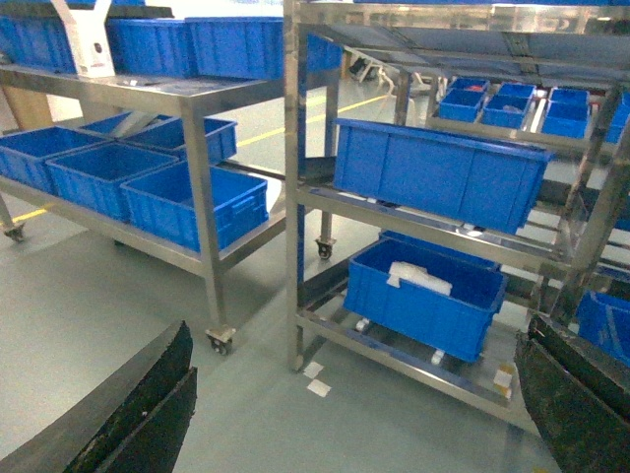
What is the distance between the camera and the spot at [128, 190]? 138.1 centimetres
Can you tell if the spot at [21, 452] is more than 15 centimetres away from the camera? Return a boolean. false
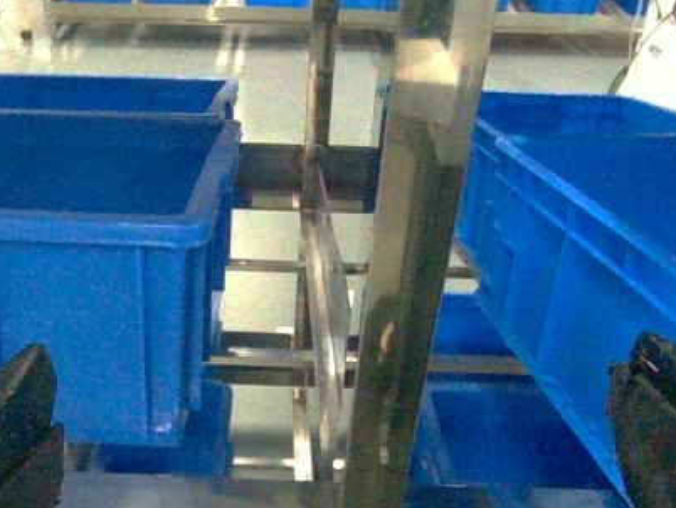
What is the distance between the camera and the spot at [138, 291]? 41.3 centimetres
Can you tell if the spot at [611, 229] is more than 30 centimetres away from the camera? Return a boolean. true
